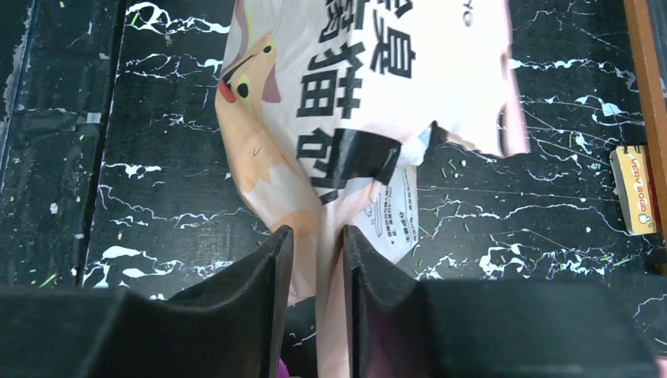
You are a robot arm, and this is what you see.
[INFO] left/right shift for the bag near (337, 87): Right by 1 cm.
[INFO] forward gap from the gripper tips along the tool axis to the small card: 11 cm.
[INFO] the bag depth along approach from the jaw tips: 2 cm.
